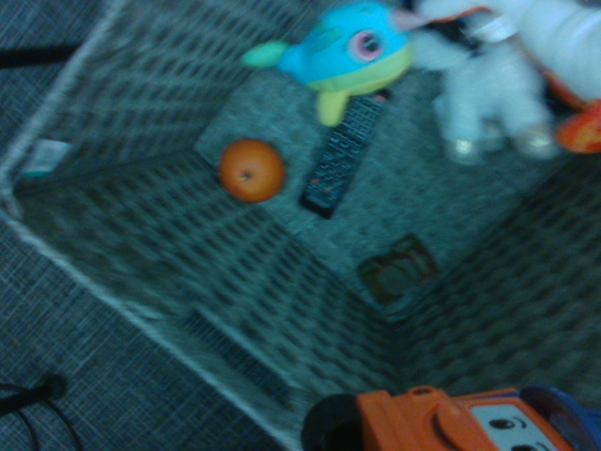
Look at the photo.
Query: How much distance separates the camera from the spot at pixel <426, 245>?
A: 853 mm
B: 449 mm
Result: B
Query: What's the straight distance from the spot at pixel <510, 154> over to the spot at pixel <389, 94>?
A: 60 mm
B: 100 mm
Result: B
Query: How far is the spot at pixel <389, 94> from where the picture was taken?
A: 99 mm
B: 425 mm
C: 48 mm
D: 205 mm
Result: B
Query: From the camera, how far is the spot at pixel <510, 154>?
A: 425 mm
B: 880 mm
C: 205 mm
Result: A
